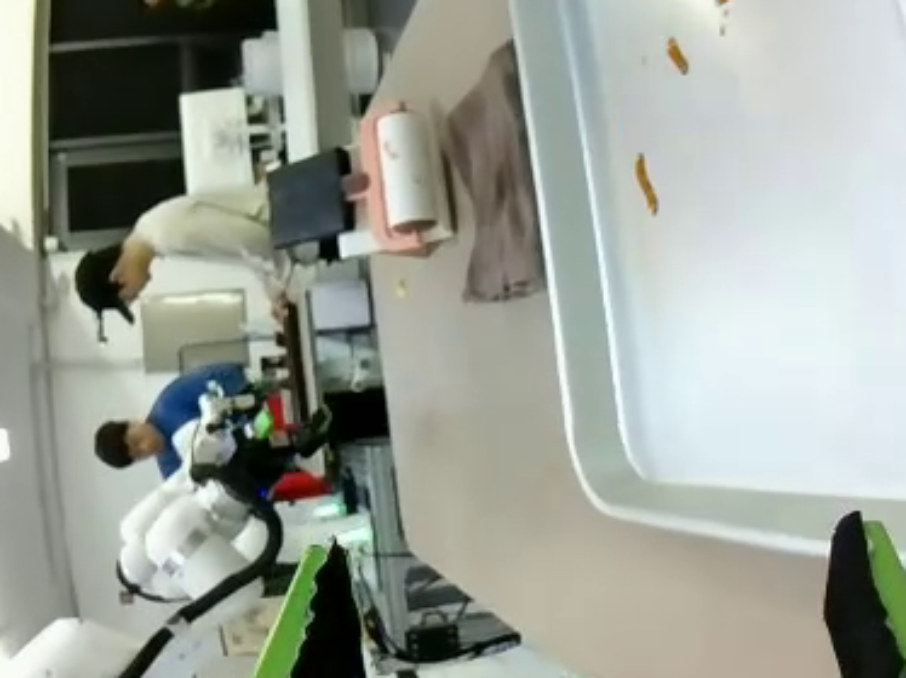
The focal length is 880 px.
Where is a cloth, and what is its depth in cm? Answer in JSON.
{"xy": [485, 124], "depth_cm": 63.2}
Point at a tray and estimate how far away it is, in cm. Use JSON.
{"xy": [776, 342], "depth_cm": 32.2}
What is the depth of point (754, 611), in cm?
34.7
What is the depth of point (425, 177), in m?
0.763
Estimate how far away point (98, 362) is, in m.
6.049
